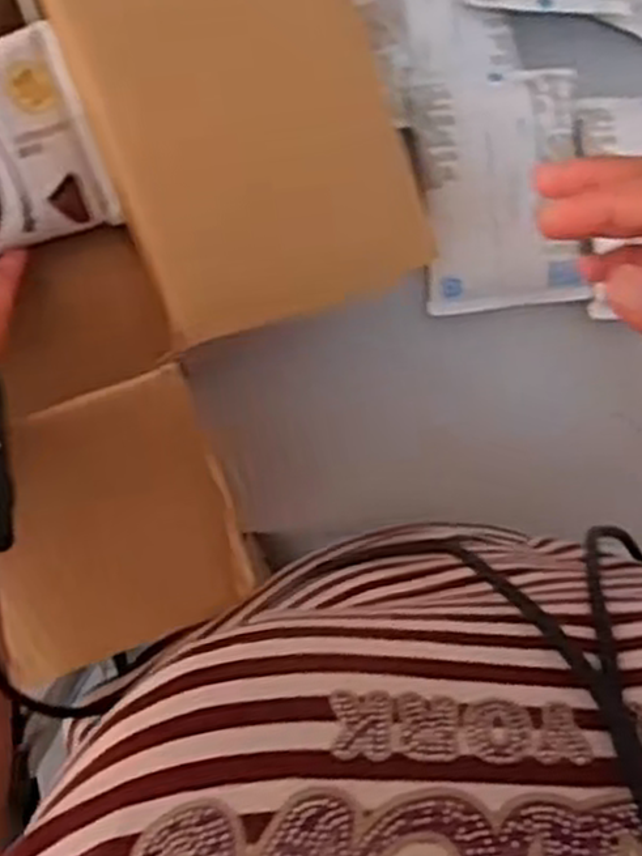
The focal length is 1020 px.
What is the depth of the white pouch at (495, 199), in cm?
58.6
